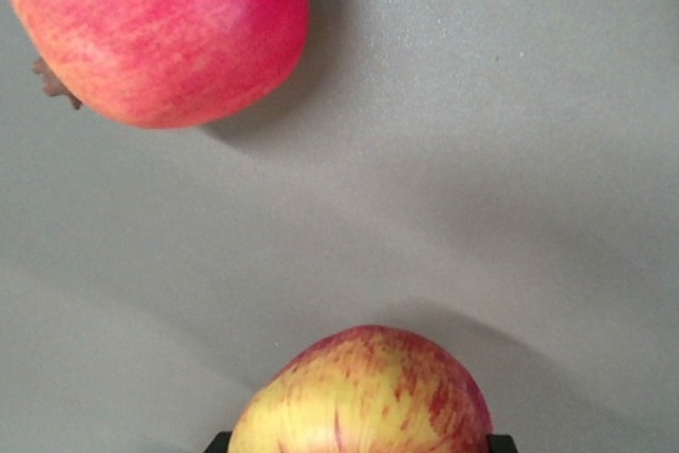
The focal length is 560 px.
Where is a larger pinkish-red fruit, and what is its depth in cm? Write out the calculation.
Pixel: (153, 12)
Opposite edges: (20, 22), (308, 22)
Apparent span = 308 - 20 = 288 px
Real span ≈ 7.3 cm
Depth = focal length · real span / apparent span = 560 · 7.3 / 288 = 14.2 cm
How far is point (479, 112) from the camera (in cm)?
18.6
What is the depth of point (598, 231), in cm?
18.7
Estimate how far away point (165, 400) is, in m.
0.24
